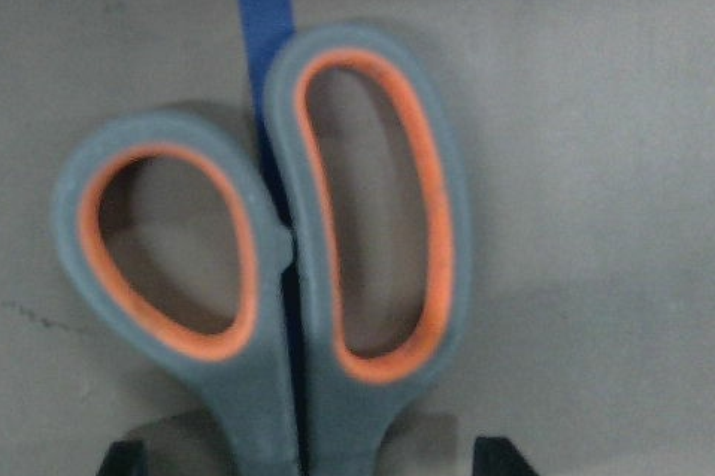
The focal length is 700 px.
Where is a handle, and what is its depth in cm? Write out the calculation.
Pixel: (357, 393)
Edges: (302, 287), (470, 267)
Apparent size = sqrt((470 - 302)**2 + (287 - 267)**2) = 169 px
Real size ~ 3.5 cm
Depth = focal length * real size / apparent size = 700 * 3.5 / 169 = 14.5 cm
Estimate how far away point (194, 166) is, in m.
0.14
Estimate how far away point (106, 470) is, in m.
0.13
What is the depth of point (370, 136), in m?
0.14
